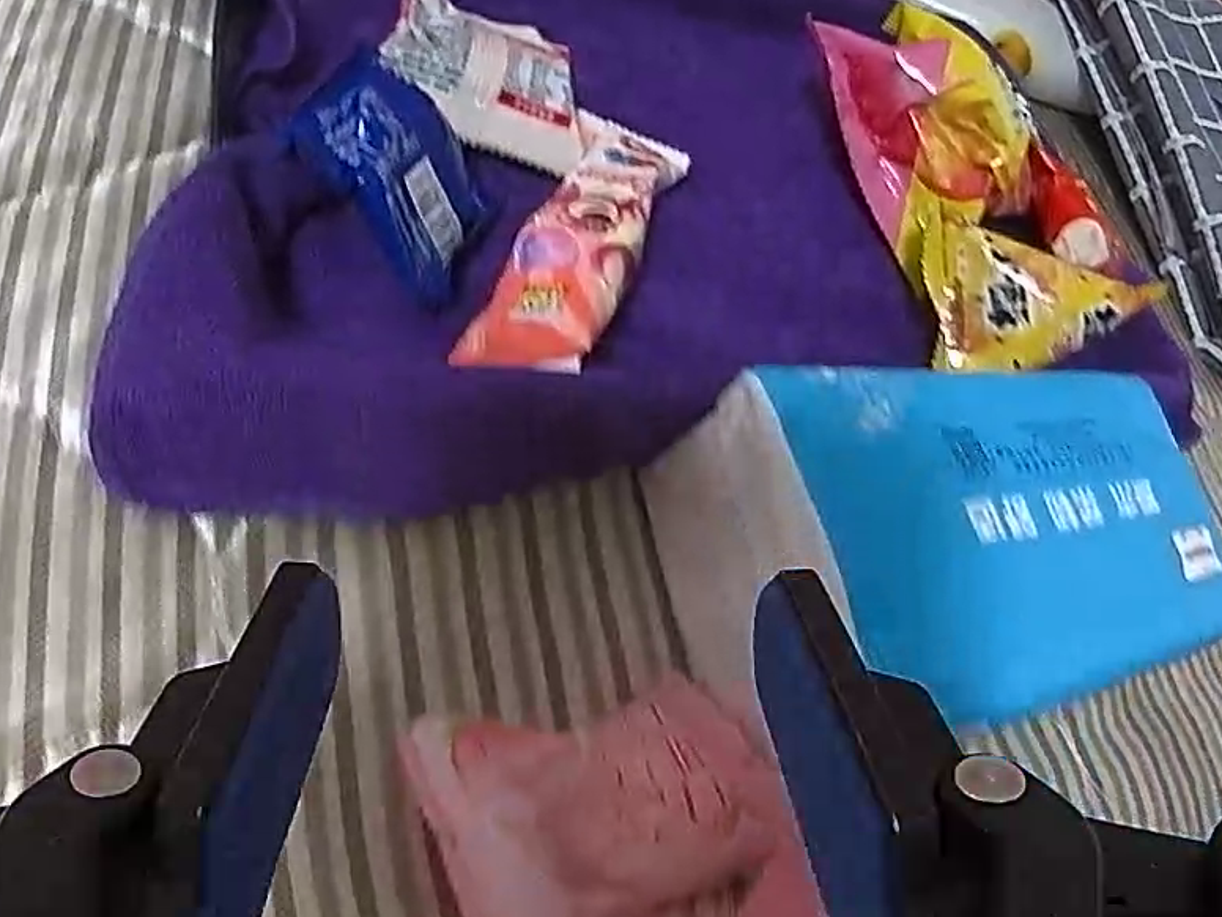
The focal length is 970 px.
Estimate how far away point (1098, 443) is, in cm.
22.3
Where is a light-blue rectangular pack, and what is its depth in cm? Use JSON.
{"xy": [1002, 531], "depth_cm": 19.1}
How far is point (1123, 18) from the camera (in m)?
0.419
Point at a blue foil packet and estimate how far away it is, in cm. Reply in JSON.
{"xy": [397, 186], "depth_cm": 23.5}
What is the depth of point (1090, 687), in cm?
18.3
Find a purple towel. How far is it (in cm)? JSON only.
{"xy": [370, 400], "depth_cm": 18.8}
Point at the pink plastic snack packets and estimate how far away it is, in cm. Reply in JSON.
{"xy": [651, 864], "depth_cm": 16.4}
